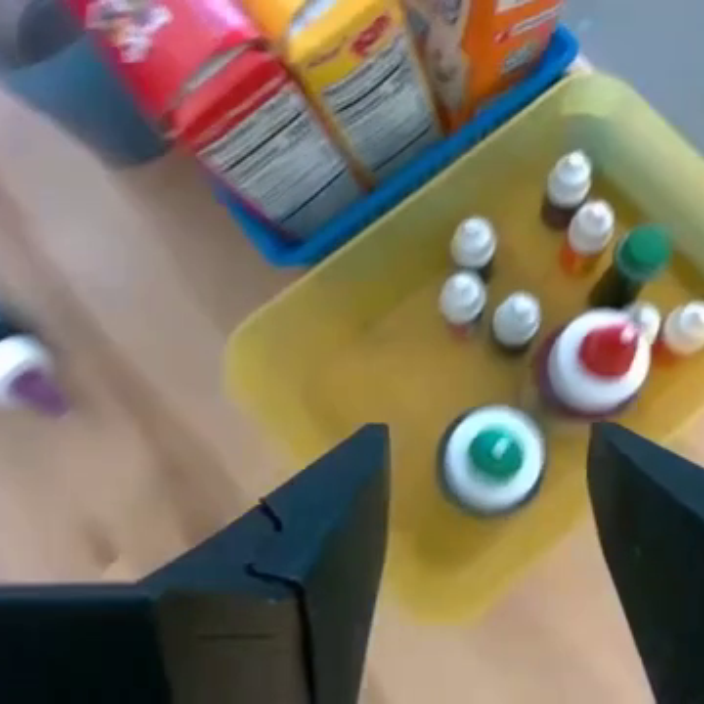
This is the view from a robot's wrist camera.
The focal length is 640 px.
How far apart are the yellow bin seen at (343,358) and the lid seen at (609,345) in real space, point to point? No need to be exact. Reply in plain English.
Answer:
Going straight from the yellow bin seen at (343,358) to the lid seen at (609,345) covers 6 inches.
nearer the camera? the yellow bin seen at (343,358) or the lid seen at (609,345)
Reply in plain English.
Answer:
From the camera's viewpoint, the closer of the yellow bin seen at (343,358) and the lid seen at (609,345) is the lid.
